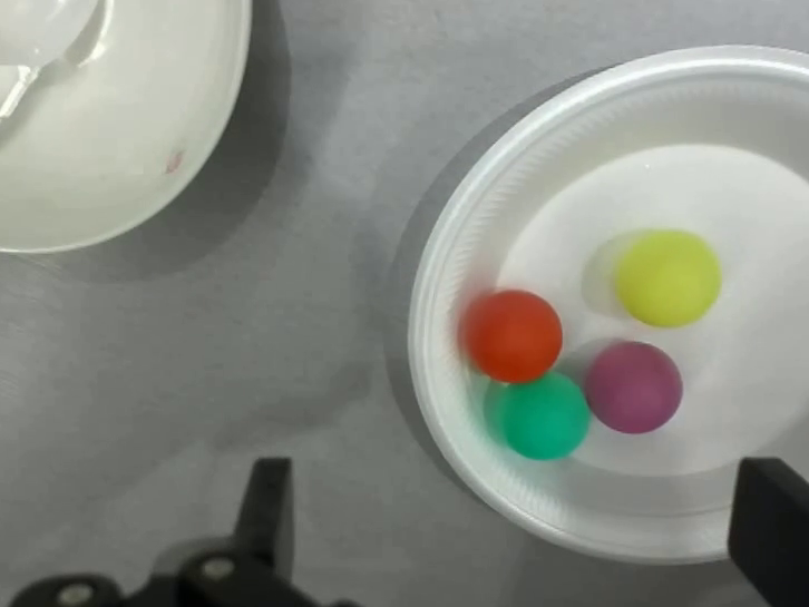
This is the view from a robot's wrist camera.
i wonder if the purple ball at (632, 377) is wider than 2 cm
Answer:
Yes
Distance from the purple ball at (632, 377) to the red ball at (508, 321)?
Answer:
5.8 cm
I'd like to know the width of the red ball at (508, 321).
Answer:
4.2 cm
